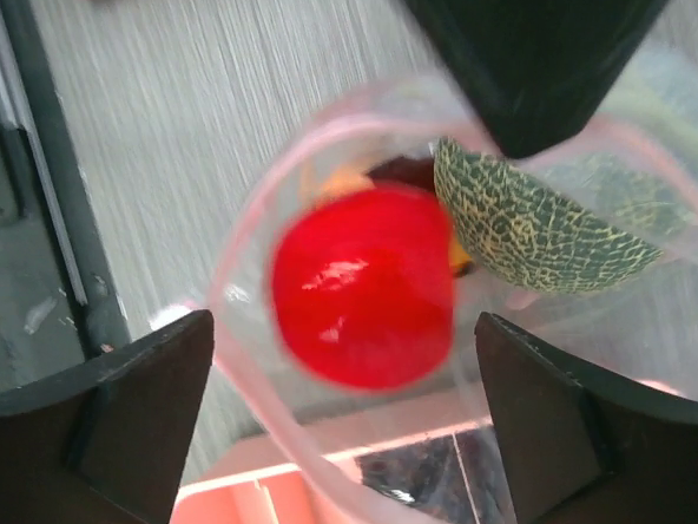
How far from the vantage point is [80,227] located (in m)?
0.352

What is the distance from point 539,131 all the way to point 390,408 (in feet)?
0.865

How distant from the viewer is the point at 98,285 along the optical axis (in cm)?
35.4

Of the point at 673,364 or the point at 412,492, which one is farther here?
the point at 673,364

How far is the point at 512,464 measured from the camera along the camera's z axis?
116 mm

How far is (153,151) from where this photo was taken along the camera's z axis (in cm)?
34.0

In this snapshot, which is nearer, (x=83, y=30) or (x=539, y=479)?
(x=539, y=479)

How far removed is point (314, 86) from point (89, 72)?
17.0cm

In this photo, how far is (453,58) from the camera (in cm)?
6.2

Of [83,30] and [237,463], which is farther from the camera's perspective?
[83,30]

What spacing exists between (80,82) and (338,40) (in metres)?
0.195

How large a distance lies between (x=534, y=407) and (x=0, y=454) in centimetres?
9.7

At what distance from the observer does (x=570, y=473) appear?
0.282 feet

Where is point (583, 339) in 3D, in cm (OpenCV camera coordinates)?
(16.2, 5.3, 31.6)

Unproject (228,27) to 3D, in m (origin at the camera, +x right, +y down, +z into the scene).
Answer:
(-0.086, -0.166, 0.327)

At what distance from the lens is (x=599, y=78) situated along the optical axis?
64 millimetres

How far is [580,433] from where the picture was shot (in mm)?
82

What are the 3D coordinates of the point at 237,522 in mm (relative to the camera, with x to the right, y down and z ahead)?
(-82, 192, 337)

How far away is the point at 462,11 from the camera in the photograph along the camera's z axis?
5.7 centimetres

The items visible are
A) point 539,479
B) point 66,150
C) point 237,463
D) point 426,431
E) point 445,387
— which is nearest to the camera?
point 539,479

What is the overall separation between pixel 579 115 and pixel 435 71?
0.267m

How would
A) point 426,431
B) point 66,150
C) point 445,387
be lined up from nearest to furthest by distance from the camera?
point 426,431 → point 445,387 → point 66,150

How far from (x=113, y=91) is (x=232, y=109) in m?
0.092
